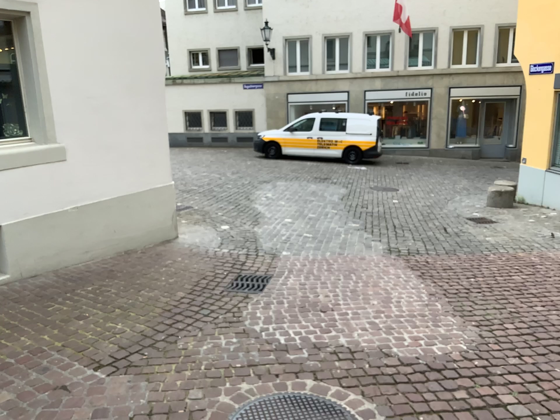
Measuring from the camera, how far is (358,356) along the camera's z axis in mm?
3219

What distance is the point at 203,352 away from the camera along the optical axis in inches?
128

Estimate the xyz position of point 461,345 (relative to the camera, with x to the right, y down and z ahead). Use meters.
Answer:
(1.35, 0.98, 3.39)

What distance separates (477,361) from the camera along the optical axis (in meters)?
3.16

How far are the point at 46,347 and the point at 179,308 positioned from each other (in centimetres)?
110

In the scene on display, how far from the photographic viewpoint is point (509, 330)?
367cm

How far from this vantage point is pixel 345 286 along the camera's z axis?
4.67 metres

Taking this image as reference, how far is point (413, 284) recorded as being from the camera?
4781mm

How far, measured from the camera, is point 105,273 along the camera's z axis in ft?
16.1

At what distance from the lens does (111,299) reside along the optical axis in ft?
13.8

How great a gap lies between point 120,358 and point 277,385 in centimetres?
110

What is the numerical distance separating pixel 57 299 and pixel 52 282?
0.56 m

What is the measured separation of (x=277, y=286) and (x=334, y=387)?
1.88 metres

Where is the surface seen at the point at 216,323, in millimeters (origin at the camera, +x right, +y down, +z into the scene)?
(-468, 906, 3744)

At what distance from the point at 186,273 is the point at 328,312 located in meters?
1.72

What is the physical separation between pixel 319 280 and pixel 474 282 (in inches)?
63.6

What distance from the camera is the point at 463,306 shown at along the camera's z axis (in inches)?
165

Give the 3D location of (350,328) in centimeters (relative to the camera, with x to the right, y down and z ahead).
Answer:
(59, 93, 369)
